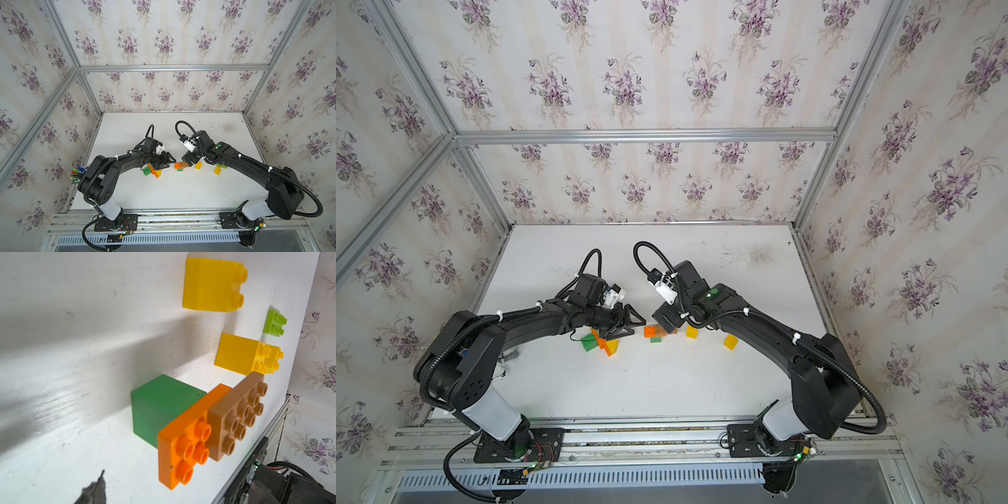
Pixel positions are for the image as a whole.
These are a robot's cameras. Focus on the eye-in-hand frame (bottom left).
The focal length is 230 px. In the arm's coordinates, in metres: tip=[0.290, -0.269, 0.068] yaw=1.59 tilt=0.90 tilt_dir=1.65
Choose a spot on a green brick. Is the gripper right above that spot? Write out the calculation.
Green brick: pixel (163, 404)
Spot straight below the gripper: (93, 431)
Error right in the image: about 0.033 m
Error up in the image: about 0.008 m
Image right, in the arm's axes = (cos(yaw), sin(yaw)) = (cos(1.59), sin(1.59)) = (-0.019, 1.000)
Image up, in the arm's axes = (-sin(yaw), cos(yaw)) = (-1.000, -0.019)
Move = error right * image right + error up * image up = 0.033 * (-0.019, 1.000) + 0.008 * (-1.000, -0.019) = (-0.009, 0.033) m
Goal = tip + move = (0.290, -0.269) + (-0.009, 0.033) = (0.281, -0.236) m
Distance to move = sqrt((-0.009)^2 + 0.033^2) = 0.034 m
Lined up (within 0.02 m)? 0.034 >= 0.02, so no
